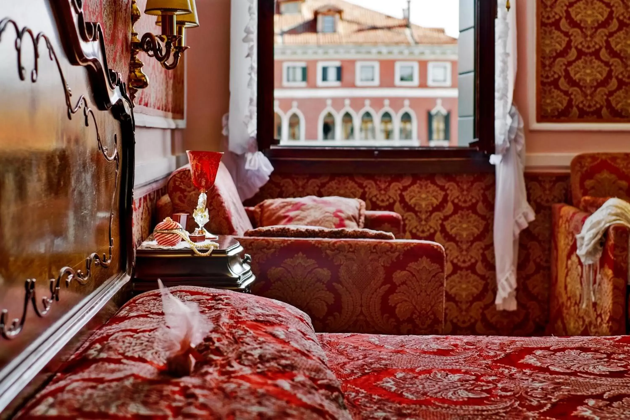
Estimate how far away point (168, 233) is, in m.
2.141
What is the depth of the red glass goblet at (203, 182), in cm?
229.1
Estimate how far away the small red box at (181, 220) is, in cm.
232.2
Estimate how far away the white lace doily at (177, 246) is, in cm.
214.3
